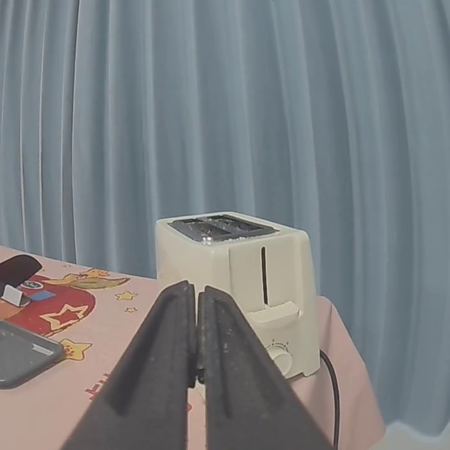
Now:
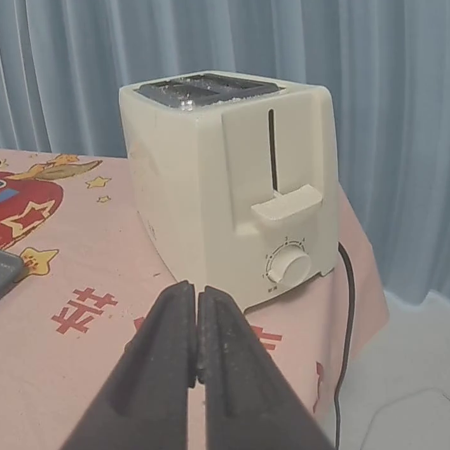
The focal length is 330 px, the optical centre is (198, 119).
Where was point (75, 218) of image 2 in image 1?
[106, 321]
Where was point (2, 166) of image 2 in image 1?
[41, 271]
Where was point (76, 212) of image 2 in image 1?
[107, 317]
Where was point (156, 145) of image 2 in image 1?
[182, 267]
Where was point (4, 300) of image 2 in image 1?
[45, 374]
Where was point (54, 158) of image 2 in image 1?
[86, 271]
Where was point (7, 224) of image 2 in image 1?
[46, 318]
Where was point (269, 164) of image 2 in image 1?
[261, 285]
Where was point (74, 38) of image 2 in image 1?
[112, 164]
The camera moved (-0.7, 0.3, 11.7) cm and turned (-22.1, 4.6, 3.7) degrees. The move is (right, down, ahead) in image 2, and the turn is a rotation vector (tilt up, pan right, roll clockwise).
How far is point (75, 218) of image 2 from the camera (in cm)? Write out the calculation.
In image 1: (106, 321)
Lens distortion: too large to triangulate
Depth by eye ~ 40.4 cm
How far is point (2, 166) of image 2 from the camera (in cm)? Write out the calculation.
In image 1: (41, 271)
Lens distortion: too large to triangulate
Depth by eye ~ 62.5 cm
